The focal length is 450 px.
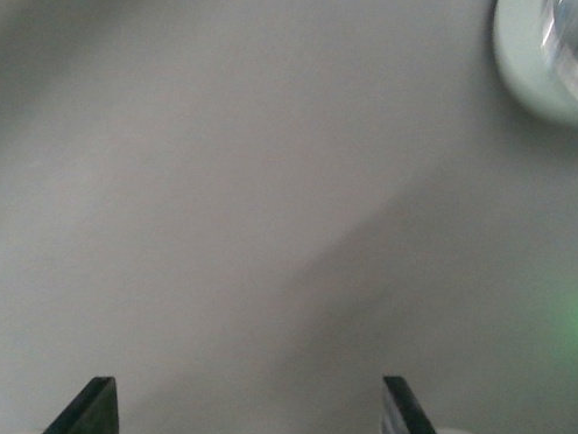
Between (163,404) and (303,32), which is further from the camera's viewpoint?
(163,404)

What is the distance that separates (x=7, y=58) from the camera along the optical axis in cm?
57.6

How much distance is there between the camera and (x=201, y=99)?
0.590m

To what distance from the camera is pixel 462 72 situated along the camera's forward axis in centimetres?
57.6

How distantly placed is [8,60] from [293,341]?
0.558 metres

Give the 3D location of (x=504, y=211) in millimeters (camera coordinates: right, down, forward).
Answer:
(294, -7, 629)

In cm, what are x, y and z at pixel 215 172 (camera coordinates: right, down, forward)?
(-10.2, -6.1, 61.9)

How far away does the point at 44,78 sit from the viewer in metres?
0.584

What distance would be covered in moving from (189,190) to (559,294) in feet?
1.823

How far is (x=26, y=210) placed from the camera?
25.14 inches

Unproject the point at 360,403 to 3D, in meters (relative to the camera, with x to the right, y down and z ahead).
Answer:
(0.117, 0.304, 0.729)

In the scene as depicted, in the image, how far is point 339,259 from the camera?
0.654 m

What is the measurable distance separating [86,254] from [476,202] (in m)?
0.563

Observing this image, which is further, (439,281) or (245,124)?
(439,281)

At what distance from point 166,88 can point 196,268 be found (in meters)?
0.257

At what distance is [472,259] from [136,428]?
2.019 ft

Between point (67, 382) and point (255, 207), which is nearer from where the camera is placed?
point (255, 207)

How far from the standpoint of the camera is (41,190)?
629 mm

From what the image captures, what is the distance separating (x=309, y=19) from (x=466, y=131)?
246 mm

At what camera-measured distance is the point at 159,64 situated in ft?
1.896

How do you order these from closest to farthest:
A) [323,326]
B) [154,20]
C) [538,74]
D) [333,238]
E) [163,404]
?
1. [538,74]
2. [154,20]
3. [333,238]
4. [323,326]
5. [163,404]

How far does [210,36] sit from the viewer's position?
1.861 ft

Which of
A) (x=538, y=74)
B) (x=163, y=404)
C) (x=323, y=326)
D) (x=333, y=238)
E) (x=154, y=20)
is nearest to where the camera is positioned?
(x=538, y=74)
